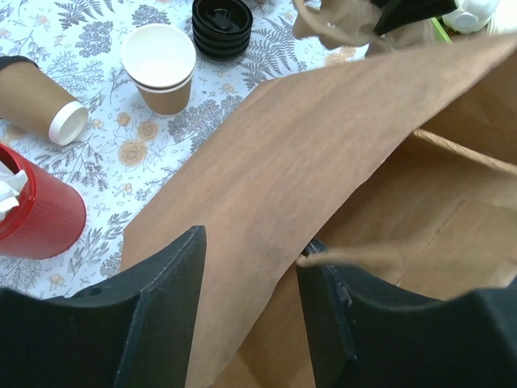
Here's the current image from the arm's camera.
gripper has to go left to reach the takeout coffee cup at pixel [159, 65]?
yep

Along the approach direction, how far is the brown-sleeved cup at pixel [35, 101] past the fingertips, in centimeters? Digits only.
24.8

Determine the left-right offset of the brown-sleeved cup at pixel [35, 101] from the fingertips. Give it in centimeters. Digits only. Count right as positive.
-26.2

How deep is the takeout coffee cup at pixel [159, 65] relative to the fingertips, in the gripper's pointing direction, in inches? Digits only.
11.1

